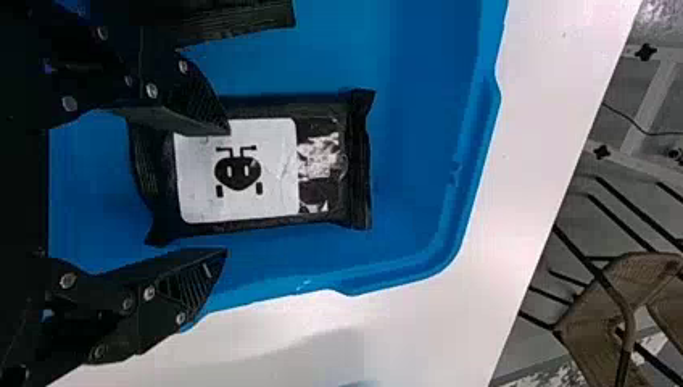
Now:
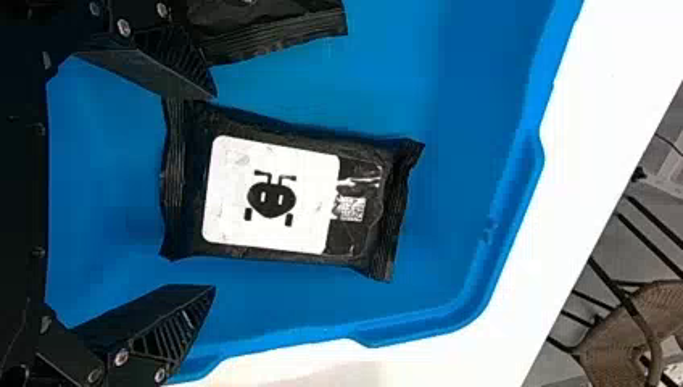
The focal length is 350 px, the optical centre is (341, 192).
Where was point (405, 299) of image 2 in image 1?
[383, 248]
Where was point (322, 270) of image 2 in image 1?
[301, 228]
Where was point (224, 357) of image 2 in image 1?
[207, 311]
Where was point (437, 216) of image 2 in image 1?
[409, 170]
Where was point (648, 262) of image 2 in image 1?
[617, 239]
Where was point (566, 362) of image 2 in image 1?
[549, 342]
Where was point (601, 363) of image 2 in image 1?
[580, 337]
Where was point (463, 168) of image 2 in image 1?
[429, 117]
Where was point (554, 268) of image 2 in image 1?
[525, 227]
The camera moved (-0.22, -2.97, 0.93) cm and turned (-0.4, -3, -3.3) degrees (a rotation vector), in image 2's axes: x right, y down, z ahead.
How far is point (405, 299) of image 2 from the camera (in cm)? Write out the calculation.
In image 1: (383, 248)
Lens distortion: small
Without the rotation = (383, 248) rotated by (0.4, 3, 3.3) degrees = (398, 249)
Disparity in y = 249 - 299 = -50 px
Pixels from centre = 249 - 192 = 57 px
Depth = (focal length * move down - pixels from centre * move ahead) / disparity = (350 * (-2.97) - 57 * 0.93) / (-50) = (-1039.5 - 53.01) / (-50) = -1092.51 / (-50) = 21.9 cm
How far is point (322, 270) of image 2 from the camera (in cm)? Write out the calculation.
In image 1: (301, 228)
Lens distortion: small
Without the rotation = (301, 228) rotated by (0.4, 3, 3.3) degrees = (318, 224)
Disparity in y = 224 - 270 = -46 px
Pixels from centre = 224 - 192 = 32 px
Depth = (focal length * move down - pixels from centre * move ahead) / disparity = (350 * (-2.97) - 32 * 0.93) / (-46) = (-1039.5 - 29.76) / (-46) = -1069.26 / (-46) = 23.2 cm
